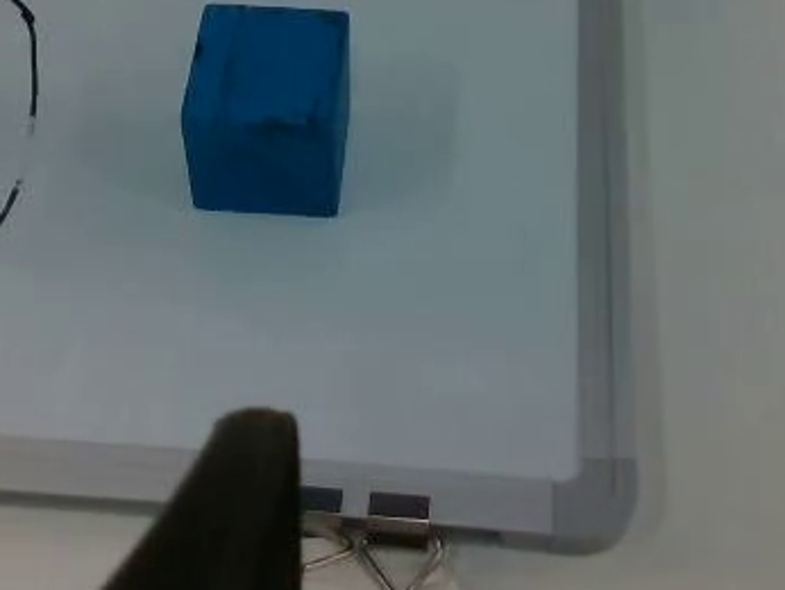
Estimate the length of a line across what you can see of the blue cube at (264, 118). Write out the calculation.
Physical size ≈ 6.7 cm
Edges: (259, 211), (271, 7)
Size in the image = √((271 - 259)² + (211 - 7)²) = 204 px
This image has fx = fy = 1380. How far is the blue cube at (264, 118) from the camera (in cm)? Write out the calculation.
Depth = focal length × physical size / size in the image = 1380 × 6.7 / 204 = 45.3 cm
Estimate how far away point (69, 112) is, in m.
0.489
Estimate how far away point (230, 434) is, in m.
0.112
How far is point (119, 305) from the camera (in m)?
0.437
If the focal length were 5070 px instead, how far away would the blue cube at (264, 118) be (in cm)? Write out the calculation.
Depth = focal length × physical size / size in the image = 5070 × 6.7 / 204 = 166.5 cm
